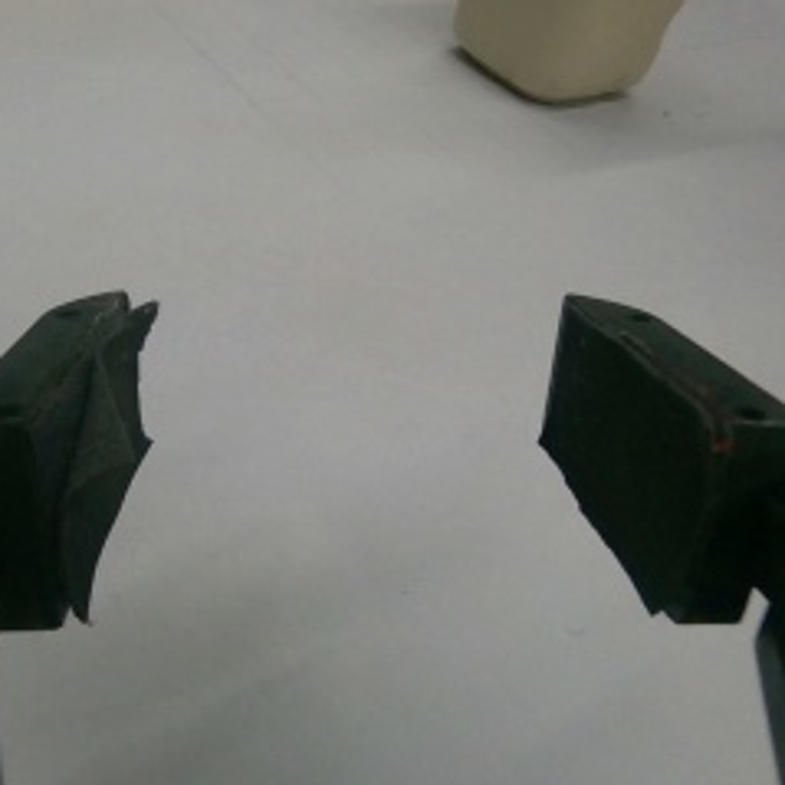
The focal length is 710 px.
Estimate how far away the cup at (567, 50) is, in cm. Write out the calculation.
True size ≈ 9.1 cm
Opposite edges: (461, 50), (658, 50)
Size in the image = 658 − 461 = 197 px
Distance = focal length × true size ÷ size in the image = 710 × 9.1 ÷ 197 = 32.8 cm
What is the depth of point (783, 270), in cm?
26.4
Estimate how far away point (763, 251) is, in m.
0.27
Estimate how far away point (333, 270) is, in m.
0.22
